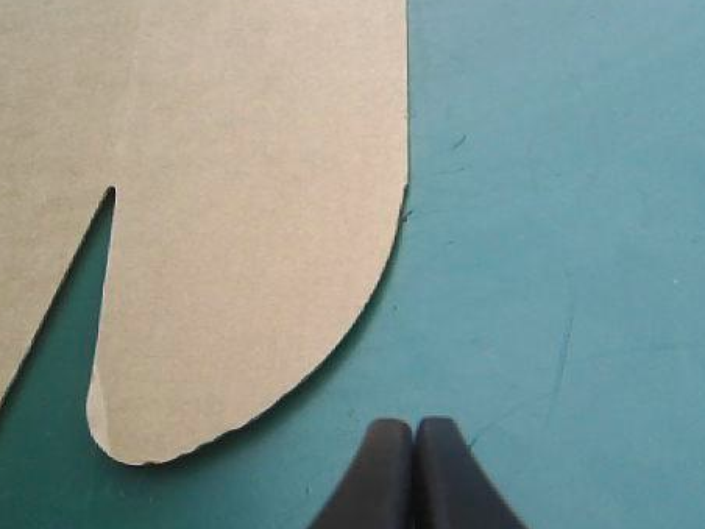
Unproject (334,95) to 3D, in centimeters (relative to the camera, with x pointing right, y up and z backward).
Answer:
(-0.6, 5.8, -26.6)

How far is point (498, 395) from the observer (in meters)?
0.22

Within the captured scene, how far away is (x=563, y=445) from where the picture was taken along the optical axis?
0.21 m

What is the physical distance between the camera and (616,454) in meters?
0.20

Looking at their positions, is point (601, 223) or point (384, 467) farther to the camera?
point (601, 223)

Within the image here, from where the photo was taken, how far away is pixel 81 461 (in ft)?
0.74

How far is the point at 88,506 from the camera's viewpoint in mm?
221

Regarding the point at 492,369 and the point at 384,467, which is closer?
the point at 384,467

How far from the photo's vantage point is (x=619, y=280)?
0.736 feet

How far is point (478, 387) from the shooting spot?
218 mm

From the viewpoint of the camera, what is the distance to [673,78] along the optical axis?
0.25 meters

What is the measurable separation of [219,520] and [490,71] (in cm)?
16.6

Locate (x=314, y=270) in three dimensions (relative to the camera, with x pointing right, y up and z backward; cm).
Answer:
(-1.2, -0.2, -24.0)

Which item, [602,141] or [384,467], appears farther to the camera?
[602,141]

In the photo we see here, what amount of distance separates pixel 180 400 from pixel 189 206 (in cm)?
6.4

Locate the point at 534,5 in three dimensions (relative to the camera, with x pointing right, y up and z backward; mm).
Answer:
(64, 91, -268)

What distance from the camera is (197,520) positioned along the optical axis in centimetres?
21.5

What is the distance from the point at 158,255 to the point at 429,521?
0.585ft

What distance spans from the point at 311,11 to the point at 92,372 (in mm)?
146

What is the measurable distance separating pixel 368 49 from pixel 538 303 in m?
0.11

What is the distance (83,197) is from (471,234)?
0.13 meters
